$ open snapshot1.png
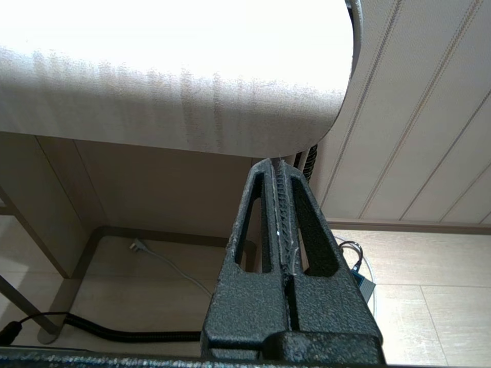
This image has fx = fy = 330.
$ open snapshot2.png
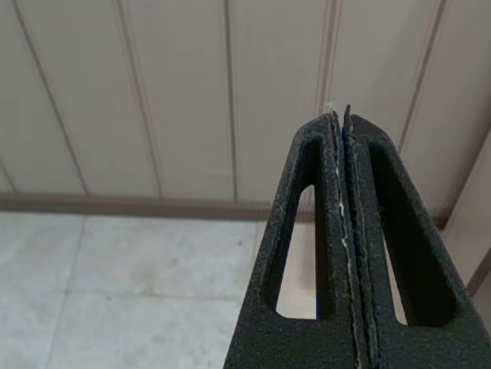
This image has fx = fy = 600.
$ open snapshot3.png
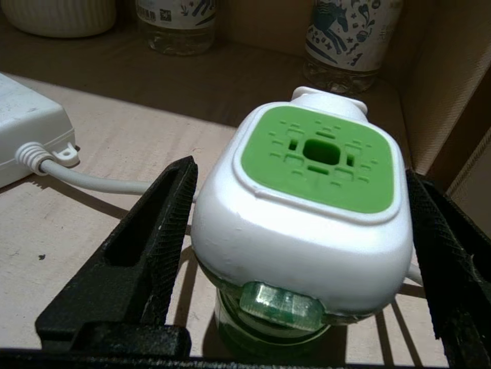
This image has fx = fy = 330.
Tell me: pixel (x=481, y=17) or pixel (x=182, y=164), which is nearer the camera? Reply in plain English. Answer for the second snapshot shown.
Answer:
Of pixel (x=481, y=17) and pixel (x=182, y=164), the camera is closer to pixel (x=481, y=17).
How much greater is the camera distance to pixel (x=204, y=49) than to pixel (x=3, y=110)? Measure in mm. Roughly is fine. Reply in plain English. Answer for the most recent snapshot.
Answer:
Pixel (x=204, y=49) sits deeper in the scene than pixel (x=3, y=110), by 144mm.
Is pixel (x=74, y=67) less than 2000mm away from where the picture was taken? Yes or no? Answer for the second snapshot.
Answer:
yes
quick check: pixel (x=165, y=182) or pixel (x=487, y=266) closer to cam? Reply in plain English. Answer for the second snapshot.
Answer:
Pixel (x=165, y=182) and pixel (x=487, y=266) differ in depth, and the closer of them is pixel (x=487, y=266).
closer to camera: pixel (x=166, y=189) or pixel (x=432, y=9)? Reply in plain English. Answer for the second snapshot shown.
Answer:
Of pixel (x=432, y=9) and pixel (x=166, y=189), the one nearer the lens is pixel (x=432, y=9).
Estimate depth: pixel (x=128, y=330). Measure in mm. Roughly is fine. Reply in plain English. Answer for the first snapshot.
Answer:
As far as I can tell, pixel (x=128, y=330) is 724mm from the camera.
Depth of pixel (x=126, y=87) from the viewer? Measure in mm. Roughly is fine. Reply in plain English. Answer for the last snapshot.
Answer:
Seen from the camera, pixel (x=126, y=87) lies at a depth of 253mm.
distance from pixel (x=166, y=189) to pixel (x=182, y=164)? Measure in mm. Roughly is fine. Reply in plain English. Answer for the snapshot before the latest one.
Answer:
Going straight from pixel (x=166, y=189) to pixel (x=182, y=164) covers 76mm.
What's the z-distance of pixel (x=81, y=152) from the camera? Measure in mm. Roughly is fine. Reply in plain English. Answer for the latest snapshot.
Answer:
Pixel (x=81, y=152) sits 194mm from the camera.
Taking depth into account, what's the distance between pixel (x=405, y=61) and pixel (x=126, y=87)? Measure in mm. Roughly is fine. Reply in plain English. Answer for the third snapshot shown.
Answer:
The estimated distance from pixel (x=126, y=87) to pixel (x=405, y=61) is 240mm.
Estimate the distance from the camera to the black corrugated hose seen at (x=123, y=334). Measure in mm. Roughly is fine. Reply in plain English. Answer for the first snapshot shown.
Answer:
The estimated depth of the black corrugated hose seen at (x=123, y=334) from the camera is 705mm.
